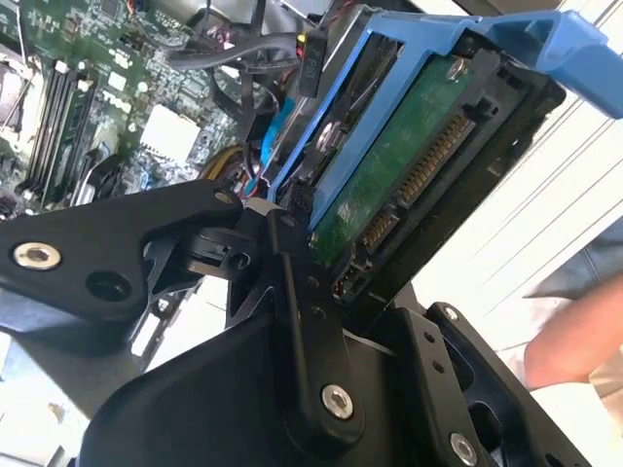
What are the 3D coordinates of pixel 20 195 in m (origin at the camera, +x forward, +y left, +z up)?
(0.395, 0.301, 0.039)

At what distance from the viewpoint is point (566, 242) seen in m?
0.433

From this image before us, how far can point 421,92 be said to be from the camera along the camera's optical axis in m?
0.104

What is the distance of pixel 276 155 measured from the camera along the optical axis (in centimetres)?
26.2

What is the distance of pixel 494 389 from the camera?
9.6 cm

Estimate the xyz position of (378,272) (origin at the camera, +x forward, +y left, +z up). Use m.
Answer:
(0.104, -0.018, -0.011)

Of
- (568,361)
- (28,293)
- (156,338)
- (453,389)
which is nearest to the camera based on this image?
(28,293)

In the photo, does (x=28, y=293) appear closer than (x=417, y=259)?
Yes

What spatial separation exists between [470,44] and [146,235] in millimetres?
89

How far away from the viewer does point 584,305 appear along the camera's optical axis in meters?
0.587

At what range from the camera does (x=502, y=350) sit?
71.1 centimetres

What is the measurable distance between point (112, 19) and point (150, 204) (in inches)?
12.12

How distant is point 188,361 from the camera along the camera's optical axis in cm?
6.6

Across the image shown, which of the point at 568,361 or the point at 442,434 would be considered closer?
the point at 442,434

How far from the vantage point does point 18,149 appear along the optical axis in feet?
1.227

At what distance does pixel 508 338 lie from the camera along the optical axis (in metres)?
0.690

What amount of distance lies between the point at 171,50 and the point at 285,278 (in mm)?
310

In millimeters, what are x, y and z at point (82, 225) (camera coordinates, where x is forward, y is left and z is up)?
(75, 45, 2)

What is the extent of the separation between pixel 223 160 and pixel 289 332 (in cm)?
25.0

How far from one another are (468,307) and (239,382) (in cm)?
47.4

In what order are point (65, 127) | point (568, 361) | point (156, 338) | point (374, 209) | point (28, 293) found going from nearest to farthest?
point (28, 293) → point (374, 209) → point (65, 127) → point (156, 338) → point (568, 361)

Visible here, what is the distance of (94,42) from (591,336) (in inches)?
28.47
